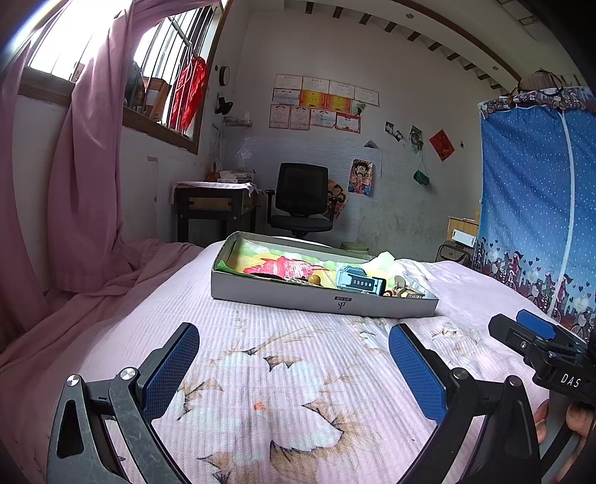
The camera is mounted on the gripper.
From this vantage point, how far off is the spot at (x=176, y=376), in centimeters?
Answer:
It's about 7.8 centimeters away.
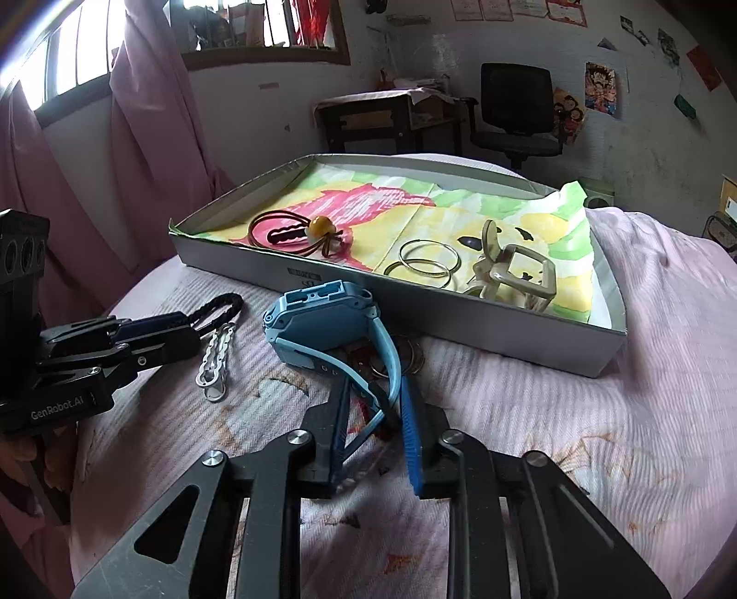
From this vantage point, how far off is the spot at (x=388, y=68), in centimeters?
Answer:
It's about 121.7 centimeters away.
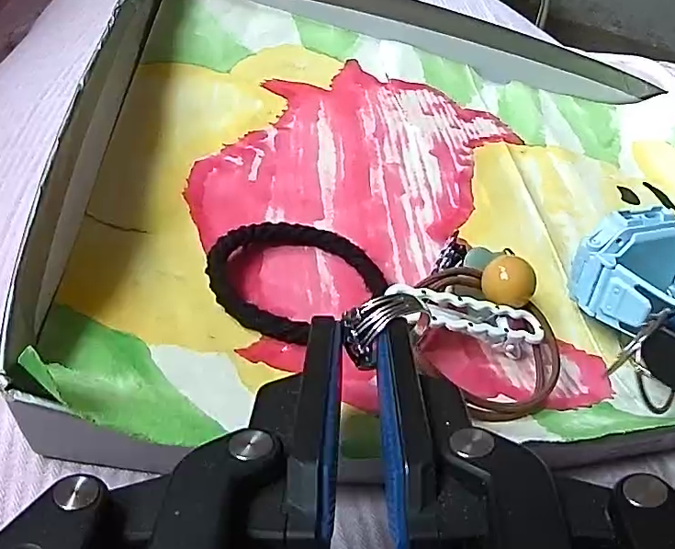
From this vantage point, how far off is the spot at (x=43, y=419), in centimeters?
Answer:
It's about 10.3 centimeters away.
